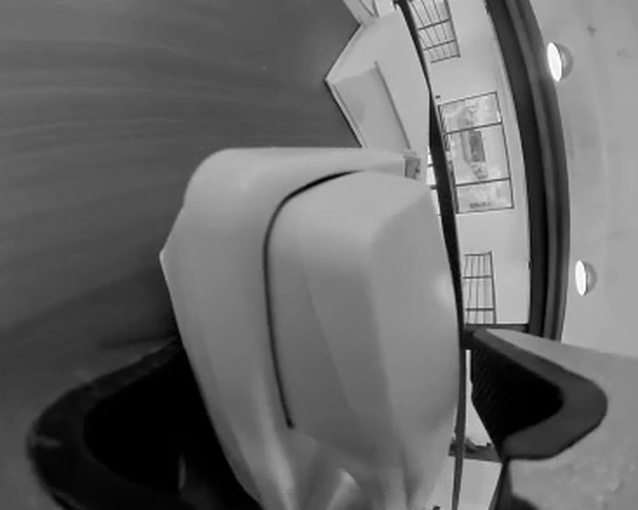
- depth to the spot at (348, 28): 22.0 cm
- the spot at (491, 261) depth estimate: 628.4 cm
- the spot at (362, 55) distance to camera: 18.3 cm
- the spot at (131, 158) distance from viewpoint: 7.2 cm
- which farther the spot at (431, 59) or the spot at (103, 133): the spot at (431, 59)
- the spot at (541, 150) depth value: 35.5 cm
